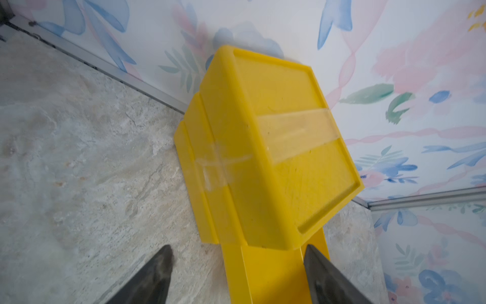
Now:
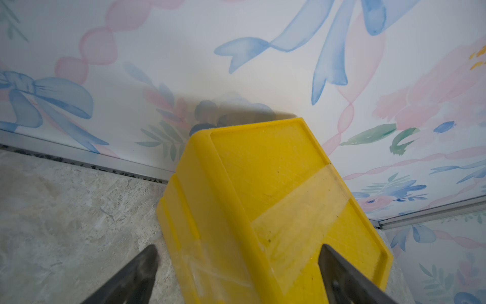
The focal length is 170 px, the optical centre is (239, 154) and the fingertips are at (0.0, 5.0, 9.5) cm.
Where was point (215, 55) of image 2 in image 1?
out of view
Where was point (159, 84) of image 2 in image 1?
[187, 5]
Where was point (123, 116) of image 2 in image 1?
[152, 34]
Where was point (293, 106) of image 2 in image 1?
[301, 51]
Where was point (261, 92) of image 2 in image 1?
[274, 27]
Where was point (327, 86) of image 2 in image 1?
[333, 29]
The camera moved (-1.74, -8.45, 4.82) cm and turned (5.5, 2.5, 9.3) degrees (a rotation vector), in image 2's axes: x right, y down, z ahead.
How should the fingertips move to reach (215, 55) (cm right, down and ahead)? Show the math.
Match in image 1: out of view, so can't triangulate
Depth ≈ 19.5 cm
Right of the camera ≈ -2.8 cm
Down from the camera ≈ -10.6 cm
From the fingertips = (right, down, depth) − fingertips = (-2.8, -10.6, 19.5) − (0.0, 5.0, 9.5) = (-2.8, -15.6, 10.0) cm
Between the fingers? no
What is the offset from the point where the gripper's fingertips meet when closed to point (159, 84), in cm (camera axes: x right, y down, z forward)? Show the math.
Match in image 1: (187, 5)
Lens distortion: small, but non-square pixels can throw off triangulation
Depth ≈ 22.0 cm
Right of the camera ≈ -10.4 cm
Down from the camera ≈ -8.4 cm
From the fingertips = (right, down, depth) − fingertips = (-10.4, -8.4, 22.0) − (0.0, 5.0, 9.5) = (-10.4, -13.4, 12.5) cm
Between the fingers? no
